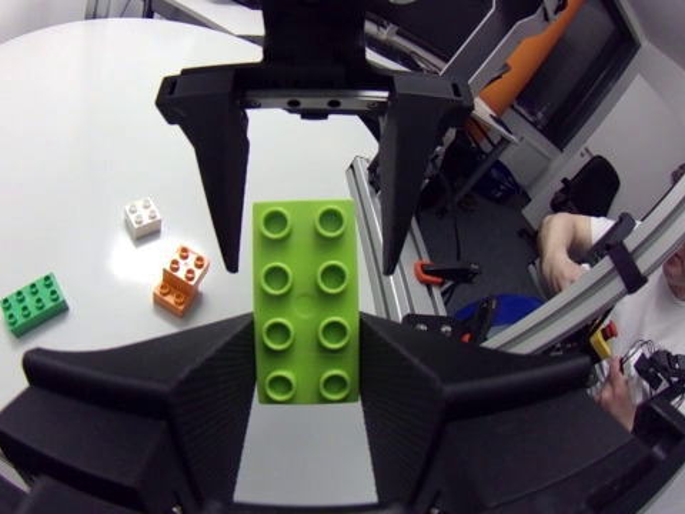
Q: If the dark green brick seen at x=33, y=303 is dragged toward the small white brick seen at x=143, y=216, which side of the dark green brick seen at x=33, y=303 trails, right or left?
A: Left
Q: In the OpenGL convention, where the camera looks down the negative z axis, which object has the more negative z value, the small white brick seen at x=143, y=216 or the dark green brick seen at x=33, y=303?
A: The small white brick
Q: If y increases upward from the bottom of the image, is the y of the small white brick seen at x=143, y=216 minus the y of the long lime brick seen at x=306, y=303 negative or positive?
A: Positive
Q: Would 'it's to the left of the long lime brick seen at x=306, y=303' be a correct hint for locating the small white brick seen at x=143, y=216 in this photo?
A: Yes
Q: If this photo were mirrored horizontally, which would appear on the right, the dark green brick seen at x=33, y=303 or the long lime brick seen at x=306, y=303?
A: The dark green brick
